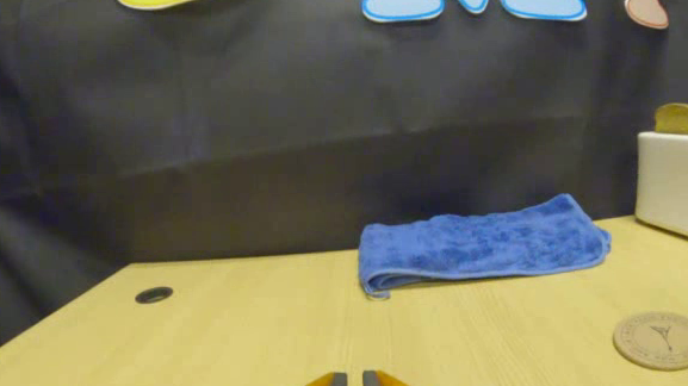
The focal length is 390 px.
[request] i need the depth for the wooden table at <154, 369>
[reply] Looks like 30.0 cm.
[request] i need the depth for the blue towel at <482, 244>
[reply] Looks like 49.4 cm.
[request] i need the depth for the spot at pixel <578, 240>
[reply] Looks like 45.6 cm.
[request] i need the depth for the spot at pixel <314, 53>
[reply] Looks like 55.6 cm.
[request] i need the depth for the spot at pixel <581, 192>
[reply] Looks like 58.0 cm.
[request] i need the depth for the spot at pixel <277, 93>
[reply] Looks like 56.6 cm.
